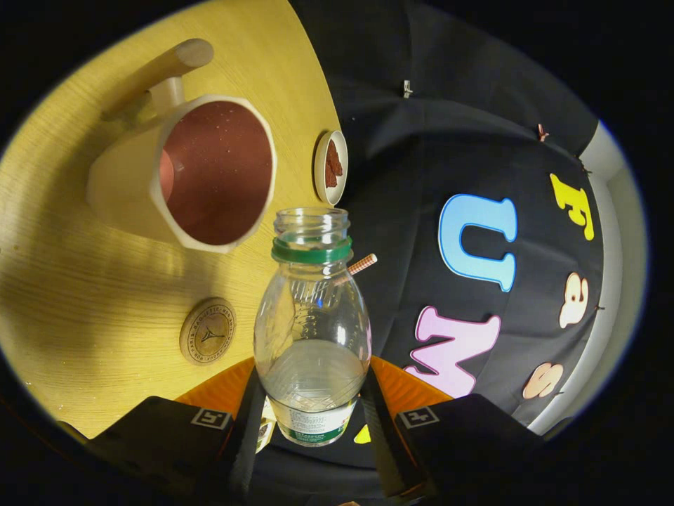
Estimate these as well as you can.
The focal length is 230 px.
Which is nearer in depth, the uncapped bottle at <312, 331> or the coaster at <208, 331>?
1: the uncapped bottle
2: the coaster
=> 1
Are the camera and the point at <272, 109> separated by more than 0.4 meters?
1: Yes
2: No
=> 2
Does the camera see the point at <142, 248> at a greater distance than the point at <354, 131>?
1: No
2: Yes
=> 1
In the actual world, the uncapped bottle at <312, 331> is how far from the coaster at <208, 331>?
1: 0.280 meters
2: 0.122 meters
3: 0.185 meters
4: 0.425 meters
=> 3
